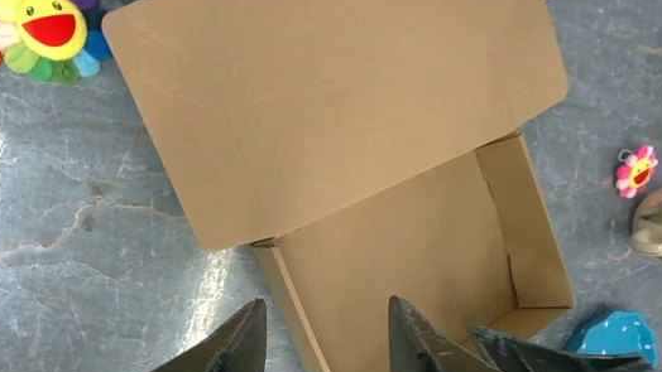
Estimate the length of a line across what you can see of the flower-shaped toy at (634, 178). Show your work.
Physical size ≈ 6.4 cm
Edge pixels: (631, 197), (641, 146)
Size in pixels = √((641 - 631)² + (197 - 146)²) = 52 px
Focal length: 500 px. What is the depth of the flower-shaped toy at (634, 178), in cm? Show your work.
Distance = focal length × physical size / size in pixels = 500 × 6.4 / 52 = 61.5 cm
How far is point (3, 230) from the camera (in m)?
0.33
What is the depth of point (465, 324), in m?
0.54
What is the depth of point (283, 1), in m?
0.32
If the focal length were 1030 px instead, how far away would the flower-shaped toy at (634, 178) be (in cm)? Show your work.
Distance = focal length × physical size / size in pixels = 1030 × 6.4 / 52 = 126.8 cm
